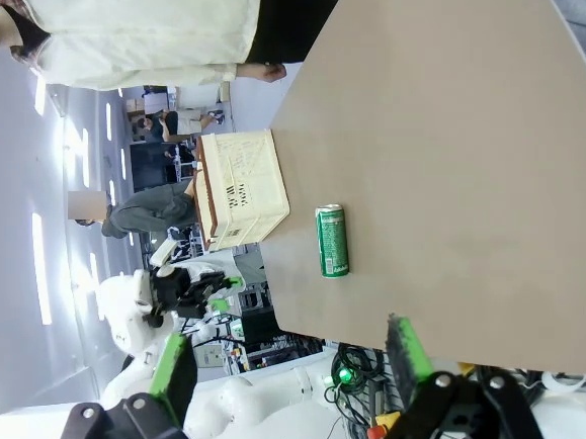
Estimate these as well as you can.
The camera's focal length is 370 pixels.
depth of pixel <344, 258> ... 677 mm
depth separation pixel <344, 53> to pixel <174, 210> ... 1458 mm
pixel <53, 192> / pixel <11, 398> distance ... 2596 mm
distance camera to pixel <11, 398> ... 1637 mm
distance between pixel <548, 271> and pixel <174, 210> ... 1989 mm
